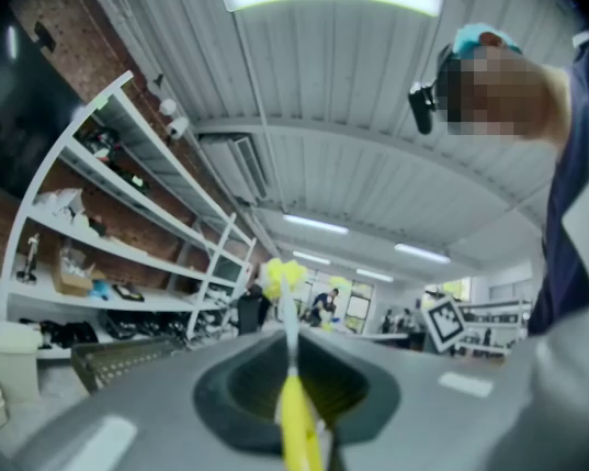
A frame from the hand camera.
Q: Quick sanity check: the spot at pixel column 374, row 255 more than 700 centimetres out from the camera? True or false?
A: False.
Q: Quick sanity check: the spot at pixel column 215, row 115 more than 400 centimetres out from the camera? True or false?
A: False.
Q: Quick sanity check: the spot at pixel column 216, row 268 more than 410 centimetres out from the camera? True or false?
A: False.
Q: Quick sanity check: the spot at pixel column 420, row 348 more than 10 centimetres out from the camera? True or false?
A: True.
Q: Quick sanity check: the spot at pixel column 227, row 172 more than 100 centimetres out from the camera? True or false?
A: True.
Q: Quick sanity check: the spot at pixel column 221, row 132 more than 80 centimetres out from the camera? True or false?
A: True.
